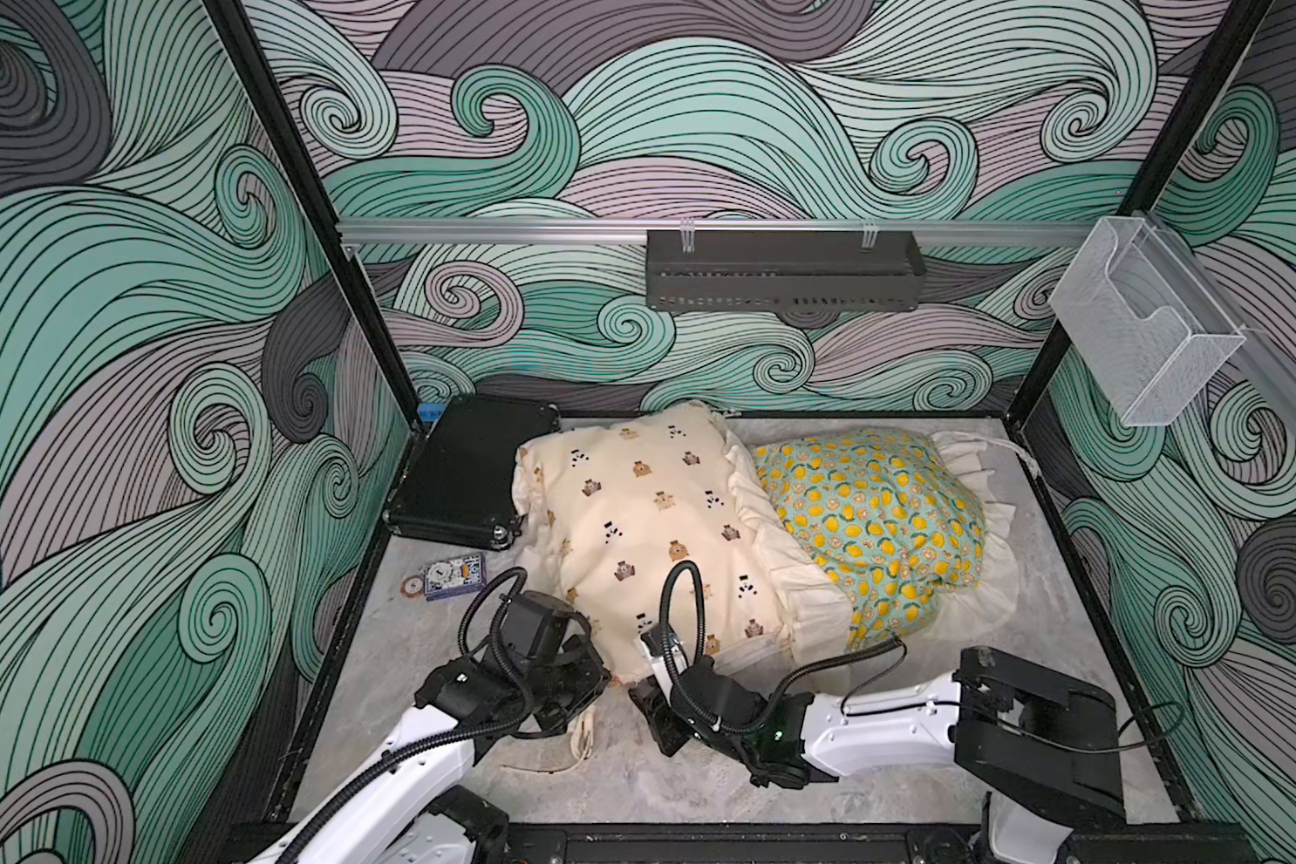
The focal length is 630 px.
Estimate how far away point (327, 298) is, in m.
0.997
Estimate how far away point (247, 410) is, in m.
0.817
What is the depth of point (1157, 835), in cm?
77.6
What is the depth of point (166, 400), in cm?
68.8
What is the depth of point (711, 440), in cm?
107.6
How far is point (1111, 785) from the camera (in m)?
0.444
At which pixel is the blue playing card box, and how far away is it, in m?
(456, 574), 0.989 m
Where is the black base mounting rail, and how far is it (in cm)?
(610, 863), 76.2 cm
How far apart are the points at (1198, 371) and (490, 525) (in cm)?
97.9
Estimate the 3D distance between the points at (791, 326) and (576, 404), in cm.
44.3
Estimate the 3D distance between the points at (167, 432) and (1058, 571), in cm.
122.5
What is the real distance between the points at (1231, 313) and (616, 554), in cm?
83.7
